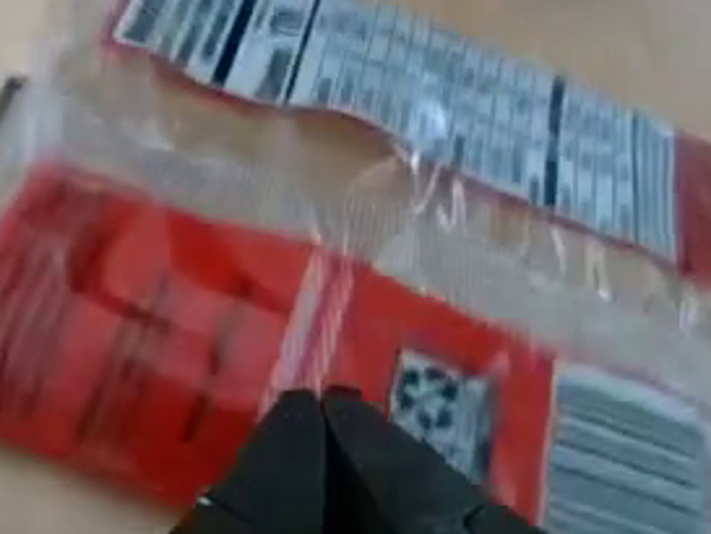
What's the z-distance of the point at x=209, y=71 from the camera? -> Around 0.154 metres
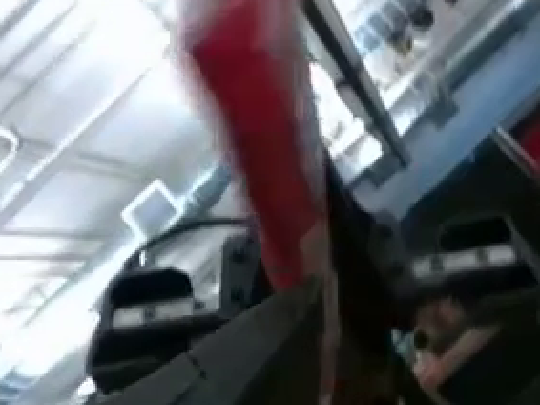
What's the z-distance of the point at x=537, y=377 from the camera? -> Around 2.942 metres
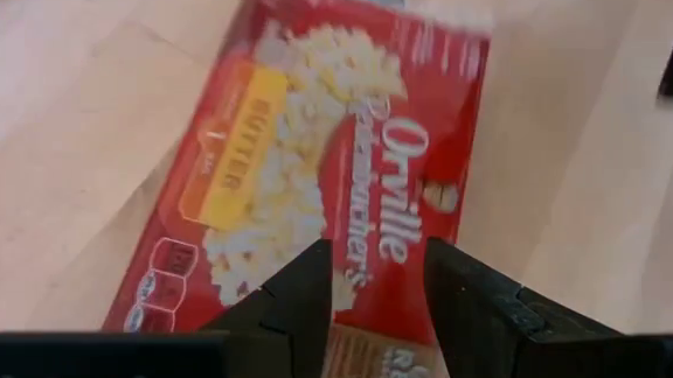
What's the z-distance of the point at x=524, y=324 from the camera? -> Around 0.059 metres
